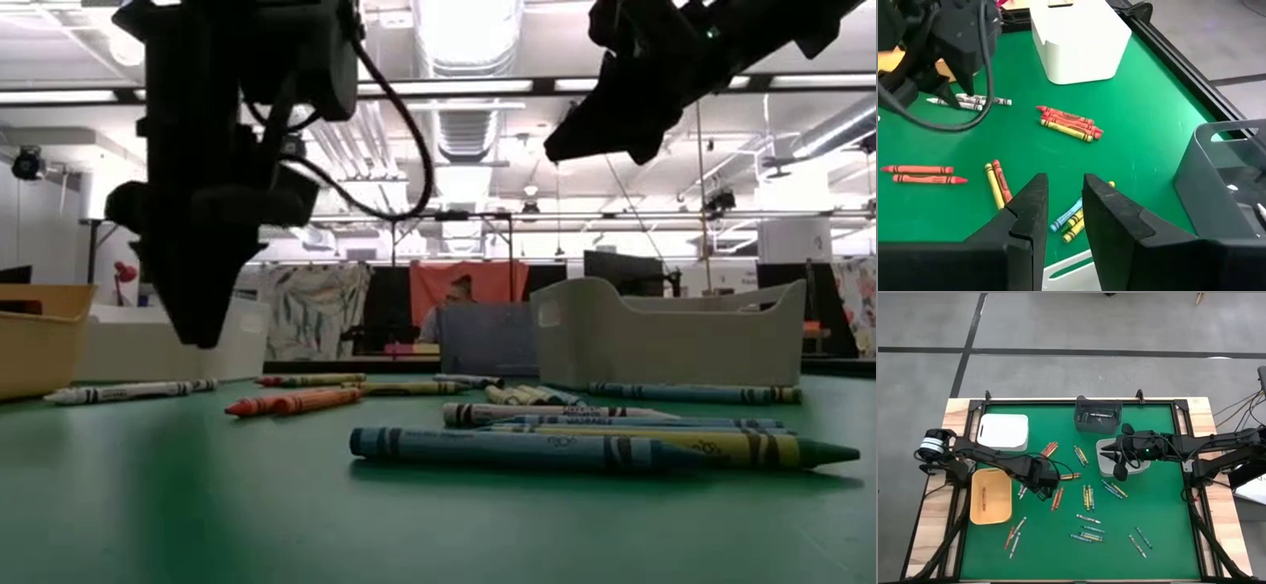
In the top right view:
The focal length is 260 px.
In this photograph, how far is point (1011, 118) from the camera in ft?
1.285

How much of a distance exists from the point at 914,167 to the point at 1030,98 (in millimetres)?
203

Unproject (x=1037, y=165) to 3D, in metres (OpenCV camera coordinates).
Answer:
(-0.046, 0.026, 0.342)

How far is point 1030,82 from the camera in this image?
0.452m

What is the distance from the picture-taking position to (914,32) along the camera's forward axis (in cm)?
22.7

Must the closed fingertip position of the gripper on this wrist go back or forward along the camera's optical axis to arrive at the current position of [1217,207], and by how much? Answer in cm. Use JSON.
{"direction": "forward", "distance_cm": 15.1}

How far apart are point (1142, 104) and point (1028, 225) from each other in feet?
1.320

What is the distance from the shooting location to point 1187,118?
16.70 inches

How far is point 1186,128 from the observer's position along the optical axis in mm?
409

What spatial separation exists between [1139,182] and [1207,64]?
1.986 meters

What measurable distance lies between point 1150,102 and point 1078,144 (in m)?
0.154

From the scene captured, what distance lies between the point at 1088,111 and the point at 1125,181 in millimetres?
131

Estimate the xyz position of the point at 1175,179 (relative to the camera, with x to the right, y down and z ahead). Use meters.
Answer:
(0.125, 0.041, 0.337)

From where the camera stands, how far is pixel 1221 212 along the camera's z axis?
25.6 cm

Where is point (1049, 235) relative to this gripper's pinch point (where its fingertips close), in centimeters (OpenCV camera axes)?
(-2.4, 8.0, 17.4)

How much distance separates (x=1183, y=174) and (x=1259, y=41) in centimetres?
254.1

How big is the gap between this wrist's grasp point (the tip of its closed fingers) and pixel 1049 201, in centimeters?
20.8

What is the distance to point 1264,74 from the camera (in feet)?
6.387

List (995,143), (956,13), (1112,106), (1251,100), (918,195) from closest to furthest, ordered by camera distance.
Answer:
(956,13) < (918,195) < (995,143) < (1112,106) < (1251,100)

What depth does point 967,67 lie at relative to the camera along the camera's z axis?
246 mm

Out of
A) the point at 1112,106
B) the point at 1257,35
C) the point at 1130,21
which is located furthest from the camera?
the point at 1257,35

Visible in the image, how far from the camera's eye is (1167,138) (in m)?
0.394

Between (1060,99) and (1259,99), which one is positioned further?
(1259,99)

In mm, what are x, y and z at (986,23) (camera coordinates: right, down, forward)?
(-84, -120, 248)

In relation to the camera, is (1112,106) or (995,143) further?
(1112,106)

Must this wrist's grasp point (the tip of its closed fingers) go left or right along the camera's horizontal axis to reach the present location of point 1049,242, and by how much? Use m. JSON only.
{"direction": "left", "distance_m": 0.023}
